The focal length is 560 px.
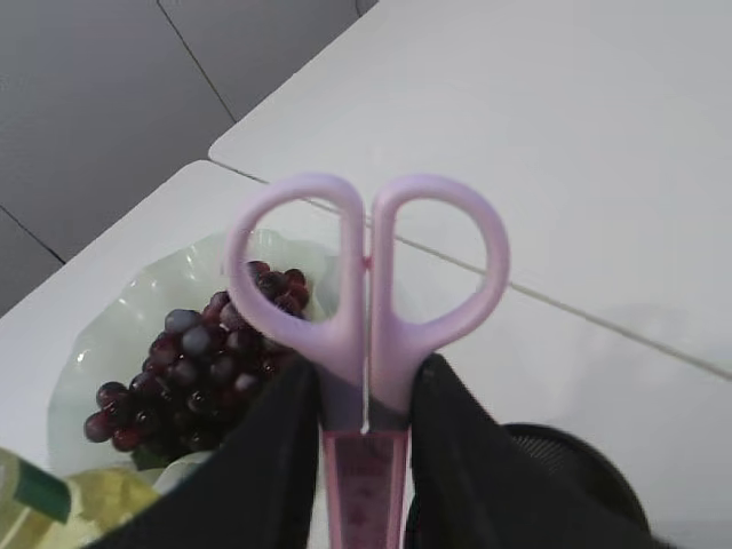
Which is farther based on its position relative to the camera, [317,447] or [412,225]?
[412,225]

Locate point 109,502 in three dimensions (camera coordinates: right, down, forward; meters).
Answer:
(-0.105, 0.101, 0.229)

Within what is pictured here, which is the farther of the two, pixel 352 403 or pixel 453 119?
pixel 453 119

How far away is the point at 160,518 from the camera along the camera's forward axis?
2.57 inches

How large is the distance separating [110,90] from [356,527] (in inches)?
38.46

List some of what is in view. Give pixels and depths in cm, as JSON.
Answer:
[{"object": "pink scissors", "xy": [343, 342], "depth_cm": 10.9}]

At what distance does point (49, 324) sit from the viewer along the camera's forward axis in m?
0.586

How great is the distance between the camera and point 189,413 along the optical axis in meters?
0.348

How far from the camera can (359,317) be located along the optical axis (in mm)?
109

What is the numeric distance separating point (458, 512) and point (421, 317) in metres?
0.329

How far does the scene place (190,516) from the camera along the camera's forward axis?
0.066 metres

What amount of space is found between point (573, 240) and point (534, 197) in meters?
0.058

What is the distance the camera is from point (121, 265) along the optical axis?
61.1 cm

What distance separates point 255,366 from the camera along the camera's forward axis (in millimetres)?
347

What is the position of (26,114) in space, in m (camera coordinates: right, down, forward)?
(-0.525, -0.212, 0.869)

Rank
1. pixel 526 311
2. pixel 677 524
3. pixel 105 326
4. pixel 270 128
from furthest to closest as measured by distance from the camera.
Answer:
pixel 270 128 → pixel 105 326 → pixel 526 311 → pixel 677 524

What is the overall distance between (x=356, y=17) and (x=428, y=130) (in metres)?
0.831

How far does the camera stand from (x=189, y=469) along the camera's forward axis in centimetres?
32.2
